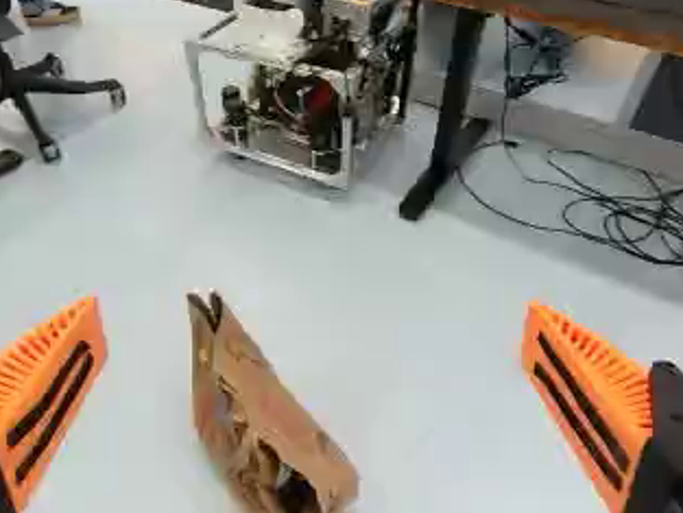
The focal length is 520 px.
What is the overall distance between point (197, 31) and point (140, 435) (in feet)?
6.278

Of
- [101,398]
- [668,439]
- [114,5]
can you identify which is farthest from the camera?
[114,5]

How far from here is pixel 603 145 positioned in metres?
1.697

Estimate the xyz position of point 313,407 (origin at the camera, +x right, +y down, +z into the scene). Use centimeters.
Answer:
(-6.0, 30.4, 109.0)

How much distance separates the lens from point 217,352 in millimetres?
781

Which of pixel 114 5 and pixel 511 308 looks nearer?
pixel 511 308

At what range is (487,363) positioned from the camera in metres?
1.174

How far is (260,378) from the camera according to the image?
34.61 inches

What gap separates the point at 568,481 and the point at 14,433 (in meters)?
1.080

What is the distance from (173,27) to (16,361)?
2.563 meters

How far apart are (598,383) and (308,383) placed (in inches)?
39.94

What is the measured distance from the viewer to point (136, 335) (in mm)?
1171

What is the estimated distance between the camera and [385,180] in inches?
62.57

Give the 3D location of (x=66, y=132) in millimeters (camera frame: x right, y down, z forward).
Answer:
(-944, -424, 1697)

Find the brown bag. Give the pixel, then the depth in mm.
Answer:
(269,433), 739 mm

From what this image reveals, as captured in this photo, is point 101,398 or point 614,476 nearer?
point 614,476

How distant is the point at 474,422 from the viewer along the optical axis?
3.551ft

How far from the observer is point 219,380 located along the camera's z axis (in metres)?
0.754
